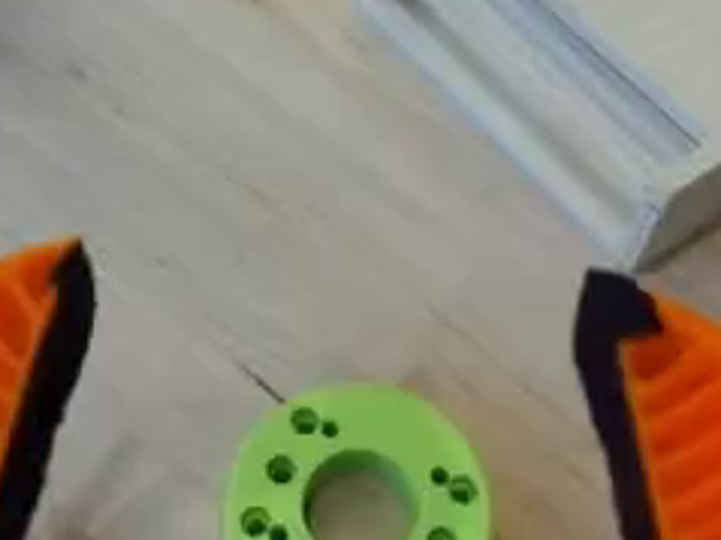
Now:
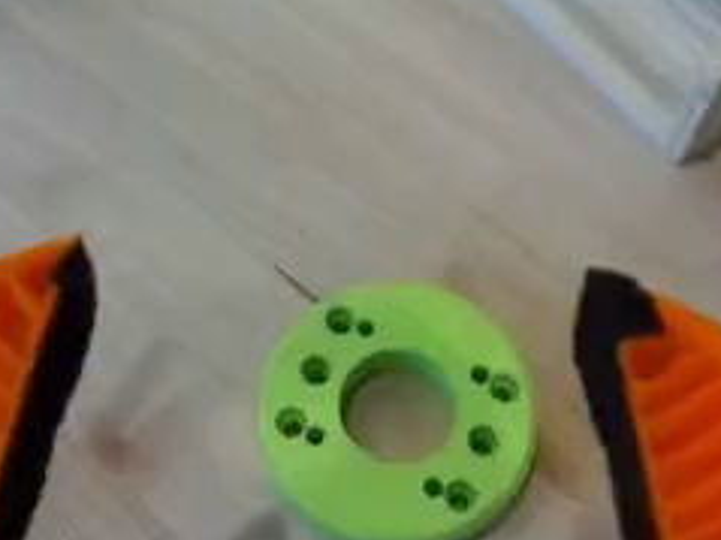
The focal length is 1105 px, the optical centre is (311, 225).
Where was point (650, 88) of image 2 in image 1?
[604, 201]
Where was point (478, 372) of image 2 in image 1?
[438, 473]
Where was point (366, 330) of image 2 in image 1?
[330, 430]
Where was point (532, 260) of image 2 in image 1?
[492, 364]
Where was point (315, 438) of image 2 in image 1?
[278, 538]
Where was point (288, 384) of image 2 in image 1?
[252, 484]
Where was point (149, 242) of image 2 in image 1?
[120, 340]
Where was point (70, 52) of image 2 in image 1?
[49, 153]
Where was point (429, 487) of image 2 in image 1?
out of view
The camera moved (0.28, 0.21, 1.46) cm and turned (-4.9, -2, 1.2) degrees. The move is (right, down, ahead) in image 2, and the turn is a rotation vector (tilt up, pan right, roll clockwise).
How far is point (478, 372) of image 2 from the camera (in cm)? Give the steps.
Match in image 1: (438, 473)
Lens distortion: small
With the camera's turn undone = (438, 473) rotated by (4.9, 2, -1.2) degrees = (479, 373)
Shift in x = 479 - 478 = 1 px, too small to triangulate
Depth ~ 36.0 cm
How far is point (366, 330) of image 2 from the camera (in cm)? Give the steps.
Match in image 1: (330, 430)
Lens distortion: small
With the camera's turn undone = (330, 430) rotated by (4.9, 2, -1.2) degrees = (371, 333)
Shift in x = 371 - 366 = 5 px, too small to triangulate
Depth ~ 36.8 cm
